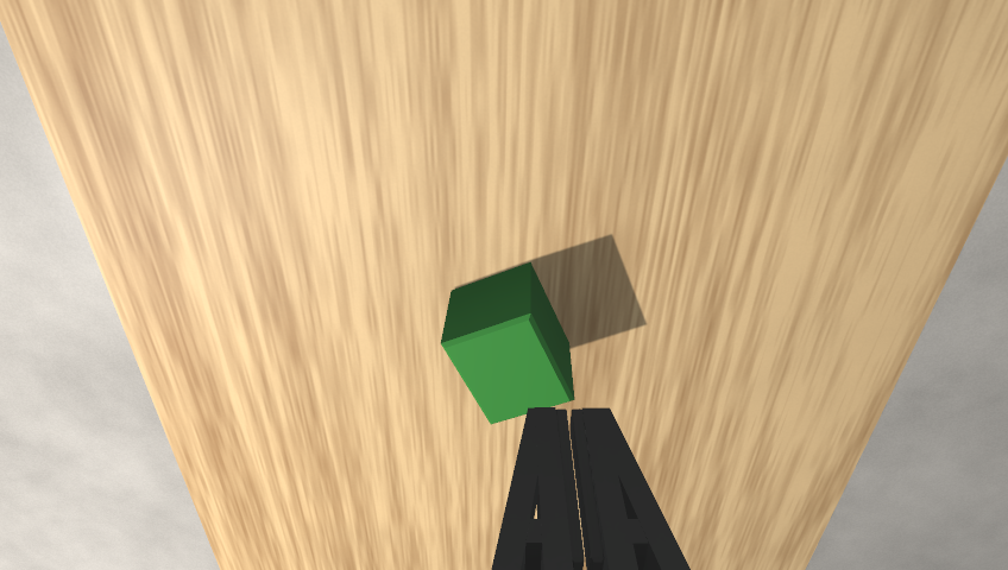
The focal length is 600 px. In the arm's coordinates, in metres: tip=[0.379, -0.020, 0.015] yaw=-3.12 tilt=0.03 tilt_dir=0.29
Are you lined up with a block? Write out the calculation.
Block: pixel (508, 344)
Where the gripper would land: (548, 162)
Gap right in the picture ≈ -0.012 m
Gap up in the picture ≈ -0.047 m
Picture right, in the arm's axes = (cos(yaw), sin(yaw)) = (cos(-3.12), sin(-3.12)) = (-1.000, -0.022)
Picture up, in the arm's axes = (-sin(yaw), cos(yaw)) = (0.022, -1.000)
Move = gap right × picture right + gap up × picture up = -0.012 × (-1.000, -0.022) + (-0.047) × (0.022, -1.000) = (0.011, 0.047) m
New position = tip + move = (0.379, -0.020) + (0.011, 0.047) = (0.390, 0.027) m
Length of the move = √(0.011² + 0.047²) = 0.048 m
Lined up (within 0.02 m)? 0.048 ≥ 0.02, so no
